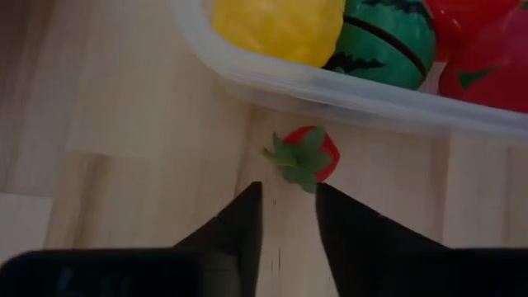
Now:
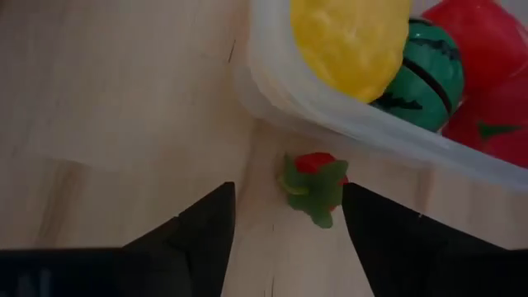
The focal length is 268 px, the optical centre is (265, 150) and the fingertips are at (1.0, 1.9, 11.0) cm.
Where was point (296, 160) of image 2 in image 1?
[286, 137]
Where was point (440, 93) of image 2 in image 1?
[400, 47]
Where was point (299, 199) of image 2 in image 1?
[291, 172]
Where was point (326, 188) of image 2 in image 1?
[309, 156]
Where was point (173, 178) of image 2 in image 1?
[183, 164]
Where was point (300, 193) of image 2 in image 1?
[288, 165]
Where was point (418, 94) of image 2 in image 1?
[378, 52]
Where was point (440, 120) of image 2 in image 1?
[413, 77]
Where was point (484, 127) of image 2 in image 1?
[463, 75]
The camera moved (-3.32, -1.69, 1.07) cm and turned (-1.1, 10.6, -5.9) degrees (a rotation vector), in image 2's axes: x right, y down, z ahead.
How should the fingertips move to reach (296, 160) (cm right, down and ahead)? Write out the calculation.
In image 1: (286, 137)
Lens distortion: small
Corrected for the turn = (286, 137) rotated by (1.1, -10.6, 5.9) degrees = (238, 131)
Parallax in x = 238 − 296 = -58 px
Pixels from centre = 238 − 265 = -27 px
Depth = (focal length × move right − pixels from centre × move ahead) / parallax = (268 × (-3.32) − (-27) × 1.07) / (-58) = (-889.76 − (-28.89)) / (-58) = -860.87 / (-58) = 14.8 cm
Right of the camera = (x − centre x) × depth / focal length = (296 − 265) × 14.8 / 268 = 1.7 cm
Down from the camera = (y − centre y) × depth / focal length = (160 − 150) × 14.8 / 268 = 0.6 cm
Offset = (right, down, depth) − fingertips = (1.7, 0.6, 14.8) − (1.0, 1.9, 11.0) = (0.7, -1.3, 3.8) cm
Between the fingers? no
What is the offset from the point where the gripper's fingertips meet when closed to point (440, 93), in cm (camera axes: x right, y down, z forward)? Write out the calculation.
In image 1: (400, 47)
Lens distortion: small
Corrected for the turn = (400, 47) rotated by (1.1, -10.6, 5.9) degrees = (352, 60)
Parallax in x = 352 − 440 = -88 px
Pixels from centre = 352 − 265 = 87 px
Depth = (focal length × move right − pixels from centre × move ahead) / parallax = (268 × (-3.32) − 87 × 1.07) / (-88) = (-889.76 − 93.09) / (-88) = -982.85 / (-88) = 11.2 cm
Right of the camera = (x − centre x) × depth / focal length = (440 − 265) × 11.2 / 268 = 7.3 cm
Down from the camera = (y − centre y) × depth / focal length = (93 − 150) × 11.2 / 268 = -2.4 cm
Offset = (right, down, depth) − fingertips = (7.3, -2.4, 11.2) − (1.0, 1.9, 11.0) = (6.3, -4.3, 0.2) cm
Between the fingers? no
